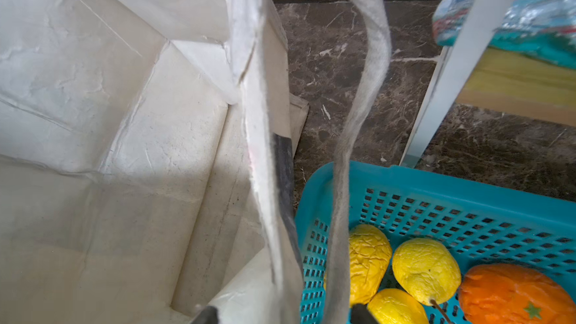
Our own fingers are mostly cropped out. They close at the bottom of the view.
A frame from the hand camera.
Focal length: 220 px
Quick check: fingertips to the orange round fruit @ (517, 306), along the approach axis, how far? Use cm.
5.0 cm.
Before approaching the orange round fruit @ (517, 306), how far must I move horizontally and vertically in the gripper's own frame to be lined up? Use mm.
182 mm to the right, 64 mm down.
